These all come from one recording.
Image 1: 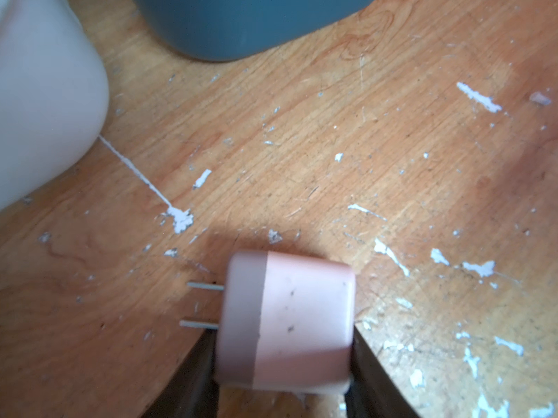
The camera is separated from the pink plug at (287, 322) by 3.1 in.
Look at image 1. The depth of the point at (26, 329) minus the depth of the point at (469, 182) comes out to -1.0 in.
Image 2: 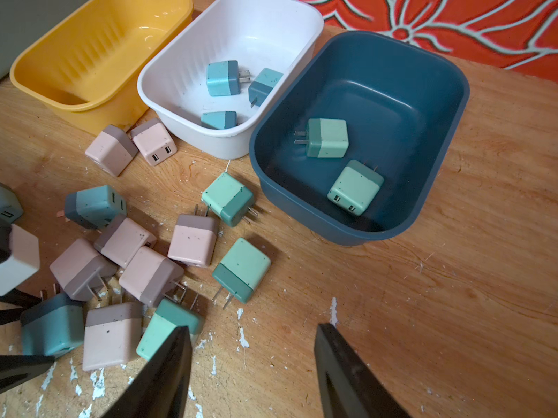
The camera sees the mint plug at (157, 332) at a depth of 7.6 in.
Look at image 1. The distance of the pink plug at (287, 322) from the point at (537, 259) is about 5.2 in.
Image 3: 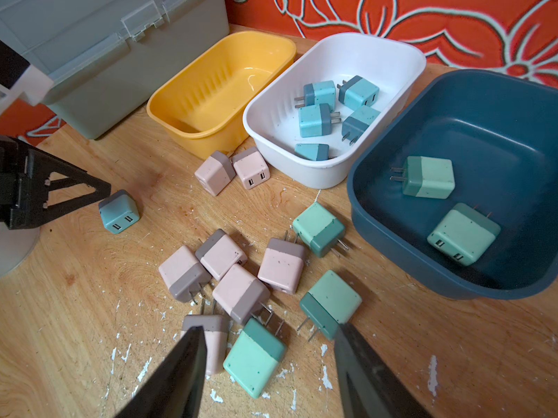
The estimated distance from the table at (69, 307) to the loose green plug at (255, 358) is 9.9 in.
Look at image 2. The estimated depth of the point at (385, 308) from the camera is 9.6 in.
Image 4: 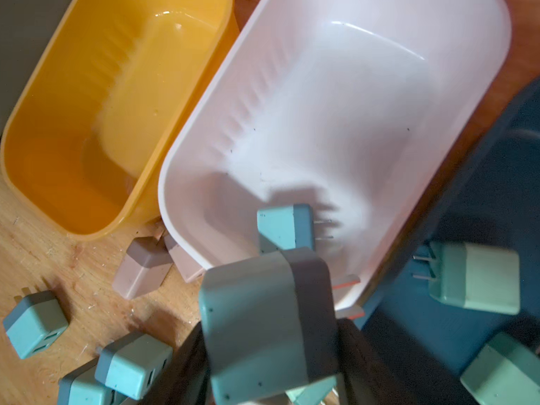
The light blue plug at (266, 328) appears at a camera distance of 3.1 in.
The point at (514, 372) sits 5.7 in from the camera.
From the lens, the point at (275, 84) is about 9.2 in away.
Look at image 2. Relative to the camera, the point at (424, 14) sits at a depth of 15.3 in.
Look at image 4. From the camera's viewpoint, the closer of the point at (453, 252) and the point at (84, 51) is the point at (453, 252).
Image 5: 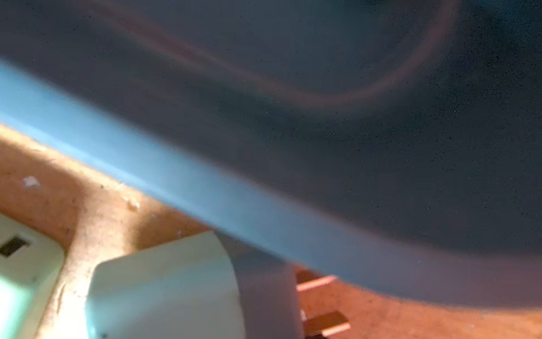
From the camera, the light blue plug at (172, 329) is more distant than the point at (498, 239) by 1.2 in.
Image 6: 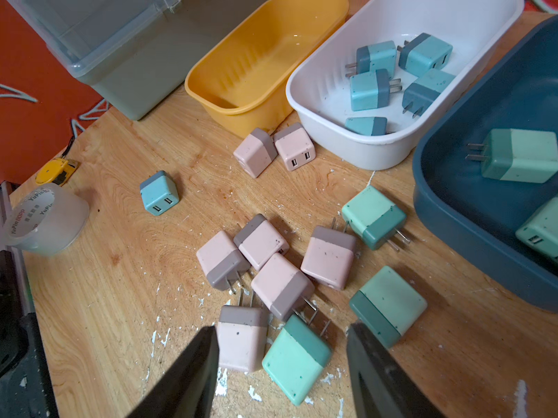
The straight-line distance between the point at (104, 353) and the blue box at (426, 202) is 13.9 in.
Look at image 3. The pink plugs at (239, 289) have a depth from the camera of 9.3 in.
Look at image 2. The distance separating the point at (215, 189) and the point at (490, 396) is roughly 11.8 in.
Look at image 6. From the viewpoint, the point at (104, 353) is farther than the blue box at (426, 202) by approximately 3.3 in.
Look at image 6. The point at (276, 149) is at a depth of 11.7 in.
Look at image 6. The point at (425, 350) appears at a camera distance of 7.3 in.
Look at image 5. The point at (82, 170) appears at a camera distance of 3.8 in.
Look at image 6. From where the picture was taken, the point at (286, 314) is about 8.0 in away.
